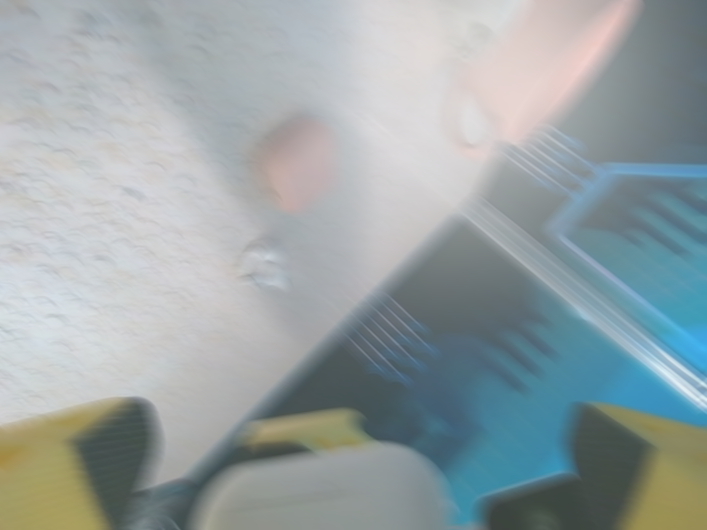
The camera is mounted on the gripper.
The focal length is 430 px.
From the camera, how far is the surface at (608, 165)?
567 mm
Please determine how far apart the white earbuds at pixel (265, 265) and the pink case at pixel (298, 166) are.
120 mm
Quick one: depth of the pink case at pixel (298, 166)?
232 mm
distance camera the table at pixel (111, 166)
167 mm
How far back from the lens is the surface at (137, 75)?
149 mm
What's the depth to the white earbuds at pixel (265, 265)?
332 mm
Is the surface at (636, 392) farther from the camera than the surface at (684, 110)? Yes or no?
yes
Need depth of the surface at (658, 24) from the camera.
408 mm
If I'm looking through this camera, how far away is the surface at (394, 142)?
356 mm
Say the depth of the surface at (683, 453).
64 mm
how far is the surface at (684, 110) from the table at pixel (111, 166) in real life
539 mm
